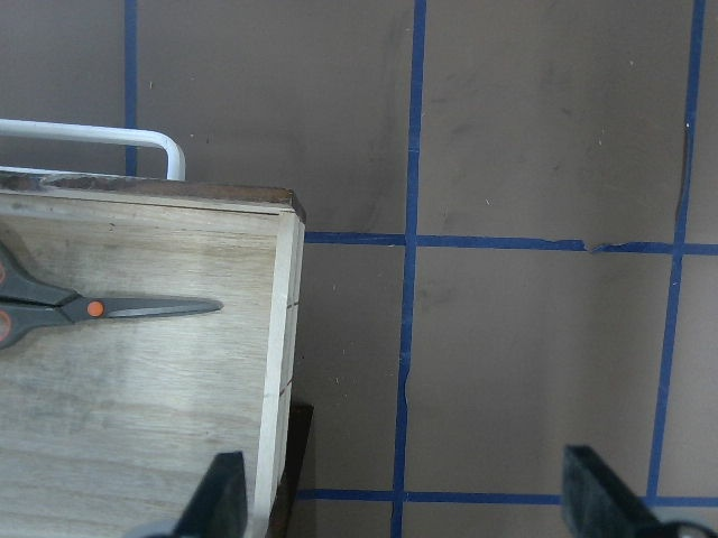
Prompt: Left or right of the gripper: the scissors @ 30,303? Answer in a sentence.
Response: Relative to the end effector, the scissors @ 30,303 falls on the left.

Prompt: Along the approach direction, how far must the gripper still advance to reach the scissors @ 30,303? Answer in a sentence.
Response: Projected onto the approach axis, the distance from the fingertips to the scissors @ 30,303 comes to 0.181 m.

